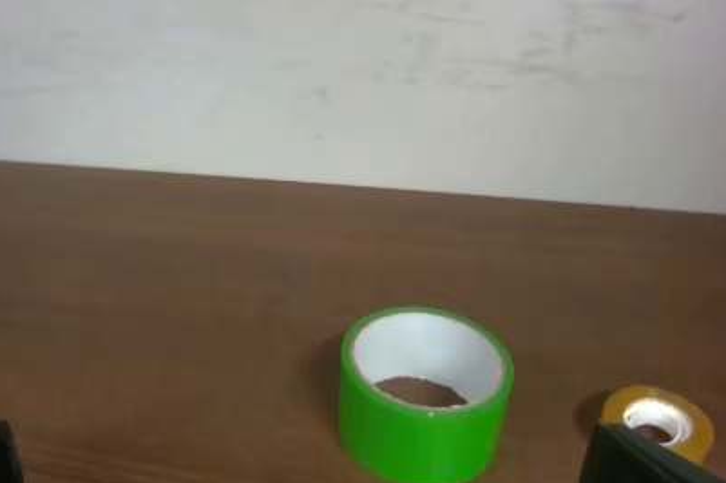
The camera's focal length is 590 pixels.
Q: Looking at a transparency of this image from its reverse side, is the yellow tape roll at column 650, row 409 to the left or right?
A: Left
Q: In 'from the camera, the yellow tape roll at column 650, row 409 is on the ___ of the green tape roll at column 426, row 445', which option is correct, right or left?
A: Right
